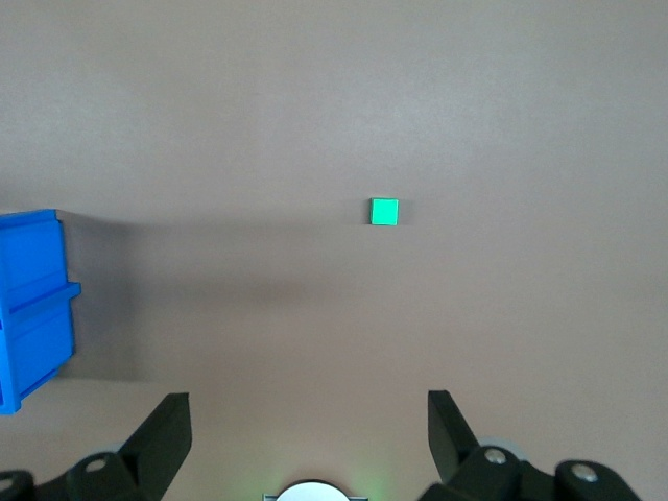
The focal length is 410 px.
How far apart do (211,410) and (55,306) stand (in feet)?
0.960

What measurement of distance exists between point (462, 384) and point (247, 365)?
13.96 inches

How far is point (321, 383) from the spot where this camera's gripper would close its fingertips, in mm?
527

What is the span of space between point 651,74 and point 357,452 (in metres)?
0.728

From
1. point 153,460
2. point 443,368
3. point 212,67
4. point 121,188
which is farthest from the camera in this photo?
point 443,368

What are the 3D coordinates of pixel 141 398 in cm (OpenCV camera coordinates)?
(-33.1, 24.8, 68.0)

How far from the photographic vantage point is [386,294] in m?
0.631

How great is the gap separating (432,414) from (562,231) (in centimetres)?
55.9

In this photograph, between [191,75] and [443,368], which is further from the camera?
[443,368]

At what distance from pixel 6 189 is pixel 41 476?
0.509 m

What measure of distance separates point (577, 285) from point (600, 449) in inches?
11.89

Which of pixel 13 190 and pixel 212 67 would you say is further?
pixel 13 190

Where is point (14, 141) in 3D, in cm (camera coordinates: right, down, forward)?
(-47.6, -16.4, 59.1)

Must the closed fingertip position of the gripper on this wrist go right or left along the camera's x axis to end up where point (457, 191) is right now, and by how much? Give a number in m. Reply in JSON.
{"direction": "right", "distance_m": 0.189}

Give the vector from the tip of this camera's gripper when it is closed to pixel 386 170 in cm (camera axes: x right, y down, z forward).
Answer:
(8.4, -17.9, 42.6)

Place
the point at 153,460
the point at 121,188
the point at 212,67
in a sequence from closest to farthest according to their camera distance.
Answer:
the point at 153,460
the point at 212,67
the point at 121,188

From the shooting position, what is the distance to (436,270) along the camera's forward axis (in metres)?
0.621

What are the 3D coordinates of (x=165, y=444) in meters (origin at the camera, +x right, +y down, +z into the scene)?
(-0.054, 0.061, 0.127)

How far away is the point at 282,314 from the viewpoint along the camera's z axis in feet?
2.105

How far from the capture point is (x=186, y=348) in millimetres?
658

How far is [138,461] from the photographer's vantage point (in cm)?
11.3

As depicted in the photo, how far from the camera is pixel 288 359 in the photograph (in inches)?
25.92

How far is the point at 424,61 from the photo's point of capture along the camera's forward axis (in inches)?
21.89

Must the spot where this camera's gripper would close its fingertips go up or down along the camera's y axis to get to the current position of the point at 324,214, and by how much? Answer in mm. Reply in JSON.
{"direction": "up", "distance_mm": 116}

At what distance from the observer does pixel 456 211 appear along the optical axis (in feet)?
1.970

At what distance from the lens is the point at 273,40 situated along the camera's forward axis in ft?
1.817

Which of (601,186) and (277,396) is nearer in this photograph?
(601,186)
